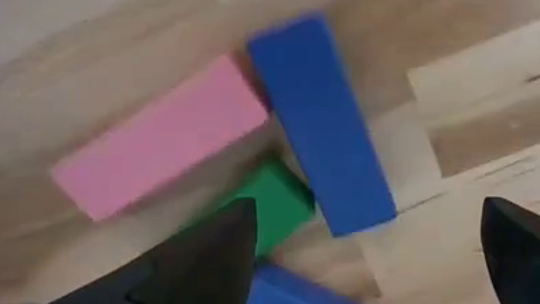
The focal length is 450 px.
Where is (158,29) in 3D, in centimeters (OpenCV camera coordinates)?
(-3.5, -3.9, 14.9)

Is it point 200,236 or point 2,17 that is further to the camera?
point 2,17

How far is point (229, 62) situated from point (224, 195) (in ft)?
0.17

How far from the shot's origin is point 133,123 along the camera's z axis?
148mm

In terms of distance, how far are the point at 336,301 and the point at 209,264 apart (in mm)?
120

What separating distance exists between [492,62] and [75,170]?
0.469 ft

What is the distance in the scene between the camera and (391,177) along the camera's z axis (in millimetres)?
162

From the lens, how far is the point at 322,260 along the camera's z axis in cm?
18.0

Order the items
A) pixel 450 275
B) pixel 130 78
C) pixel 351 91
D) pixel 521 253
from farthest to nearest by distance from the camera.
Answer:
1. pixel 450 275
2. pixel 130 78
3. pixel 351 91
4. pixel 521 253

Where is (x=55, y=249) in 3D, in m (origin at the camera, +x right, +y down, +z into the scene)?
(-0.083, 0.038, 0.190)

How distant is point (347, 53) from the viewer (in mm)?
145

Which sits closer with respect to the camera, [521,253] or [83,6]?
[521,253]

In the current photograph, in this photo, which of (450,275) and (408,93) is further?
(450,275)

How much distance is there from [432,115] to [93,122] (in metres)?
0.12

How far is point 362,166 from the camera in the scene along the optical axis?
0.15 metres

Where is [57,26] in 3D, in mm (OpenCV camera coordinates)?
(-67, -40, 153)

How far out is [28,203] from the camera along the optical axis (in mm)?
182

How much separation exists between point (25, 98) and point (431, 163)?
14.4cm

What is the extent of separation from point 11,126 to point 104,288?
12.5 centimetres

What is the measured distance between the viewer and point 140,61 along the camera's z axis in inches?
6.08

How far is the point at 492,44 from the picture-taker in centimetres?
13.8

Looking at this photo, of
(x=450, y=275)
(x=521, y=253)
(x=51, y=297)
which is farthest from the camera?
(x=51, y=297)

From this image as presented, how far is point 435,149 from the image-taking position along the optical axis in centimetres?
15.5
